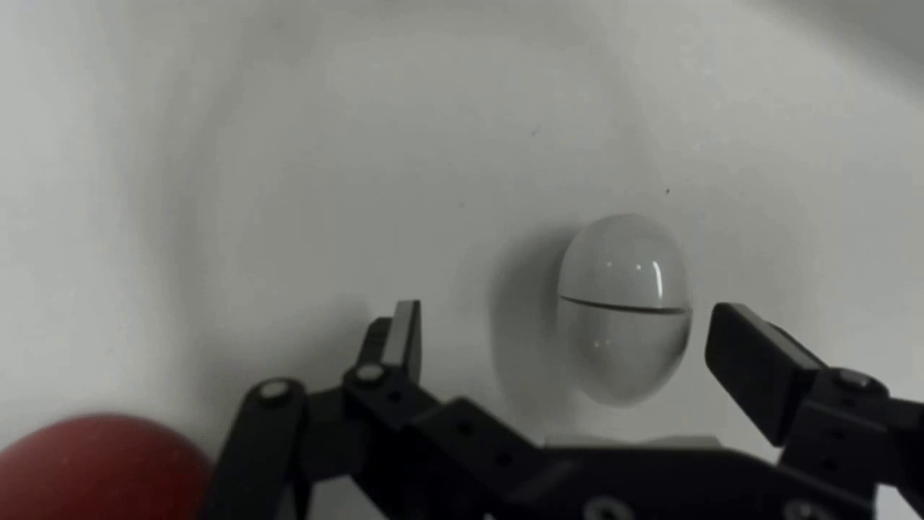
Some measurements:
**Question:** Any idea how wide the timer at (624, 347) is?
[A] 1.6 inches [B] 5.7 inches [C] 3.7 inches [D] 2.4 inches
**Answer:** A

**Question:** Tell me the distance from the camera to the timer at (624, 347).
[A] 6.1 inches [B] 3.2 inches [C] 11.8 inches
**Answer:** A

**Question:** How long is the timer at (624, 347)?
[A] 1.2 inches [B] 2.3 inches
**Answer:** B

